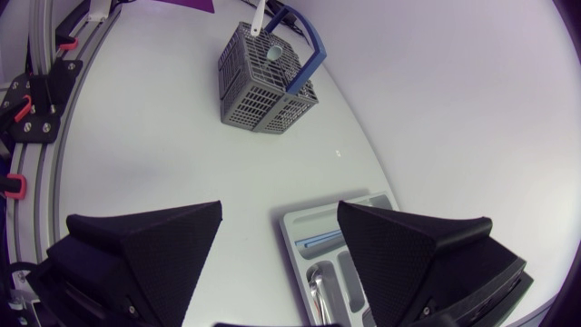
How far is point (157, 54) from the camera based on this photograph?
35.2cm

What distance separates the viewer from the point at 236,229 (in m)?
0.282

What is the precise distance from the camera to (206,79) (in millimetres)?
405

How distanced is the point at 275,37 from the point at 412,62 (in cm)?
53.8

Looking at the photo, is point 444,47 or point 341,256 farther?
point 444,47

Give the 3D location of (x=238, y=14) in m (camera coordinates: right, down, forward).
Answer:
(-0.182, -0.574, 0.706)

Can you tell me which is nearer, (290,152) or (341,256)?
(341,256)

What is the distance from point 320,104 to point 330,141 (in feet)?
0.495

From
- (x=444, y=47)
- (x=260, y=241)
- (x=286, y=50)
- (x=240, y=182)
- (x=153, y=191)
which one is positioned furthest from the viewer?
(x=444, y=47)

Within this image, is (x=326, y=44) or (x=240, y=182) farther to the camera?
(x=326, y=44)

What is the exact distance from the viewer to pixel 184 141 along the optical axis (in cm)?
30.3

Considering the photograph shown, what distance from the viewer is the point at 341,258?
0.334 meters

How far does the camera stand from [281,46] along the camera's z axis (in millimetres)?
426

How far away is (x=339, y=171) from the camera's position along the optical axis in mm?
524

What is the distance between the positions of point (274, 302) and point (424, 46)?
0.883 m

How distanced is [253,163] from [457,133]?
651mm

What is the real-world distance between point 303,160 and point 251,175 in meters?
0.147

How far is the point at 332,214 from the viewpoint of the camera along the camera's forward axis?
1.353 ft

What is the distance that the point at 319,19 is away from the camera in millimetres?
947

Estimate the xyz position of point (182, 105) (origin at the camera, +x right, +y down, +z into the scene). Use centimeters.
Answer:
(-17.9, -8.5, 33.3)

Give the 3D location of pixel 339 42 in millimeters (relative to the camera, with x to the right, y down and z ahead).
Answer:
(275, -529, 858)

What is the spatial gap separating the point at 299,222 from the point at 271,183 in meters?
0.084

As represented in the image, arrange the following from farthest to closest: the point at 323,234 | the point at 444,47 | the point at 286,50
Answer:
1. the point at 444,47
2. the point at 286,50
3. the point at 323,234
